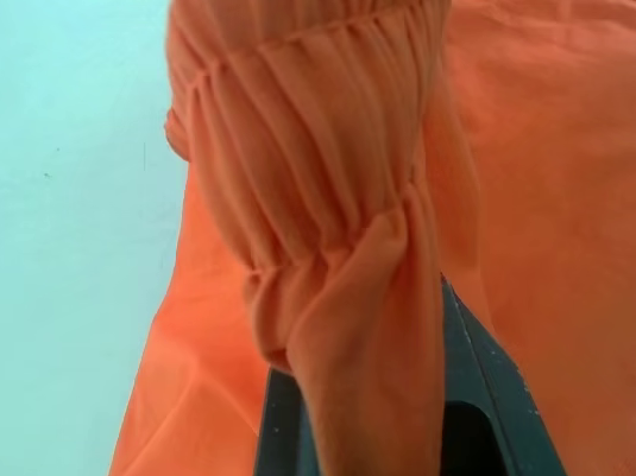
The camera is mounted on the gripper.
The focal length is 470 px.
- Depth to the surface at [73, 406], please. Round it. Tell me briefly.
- The surface at [73, 406] appears at a camera distance of 10 inches.
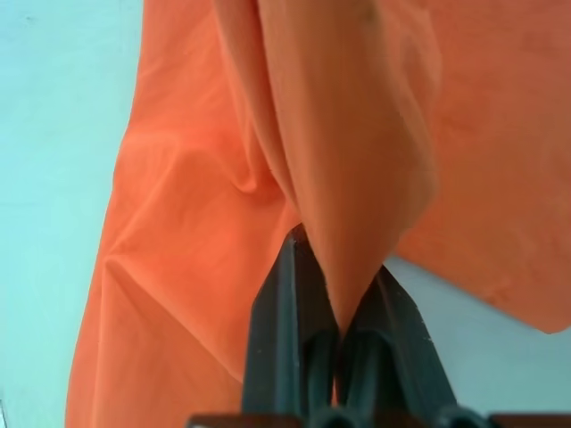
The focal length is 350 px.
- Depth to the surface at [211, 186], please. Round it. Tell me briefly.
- The surface at [211, 186] appears at a camera distance of 4 inches.
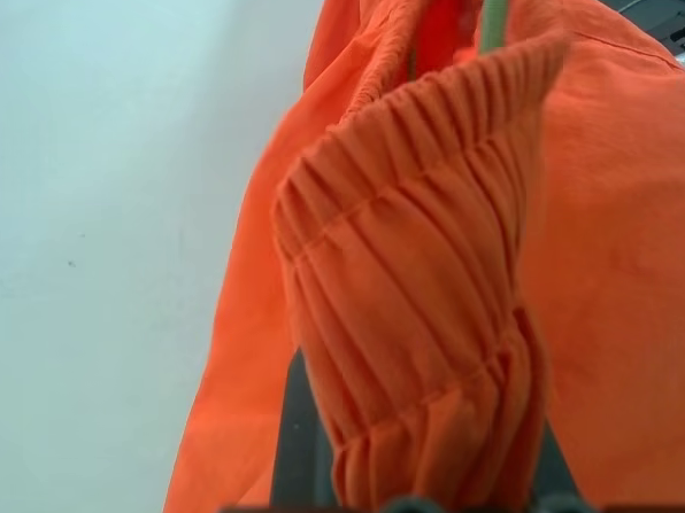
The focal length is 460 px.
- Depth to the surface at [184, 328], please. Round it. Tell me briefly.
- The surface at [184, 328] appears at a camera distance of 9 inches.
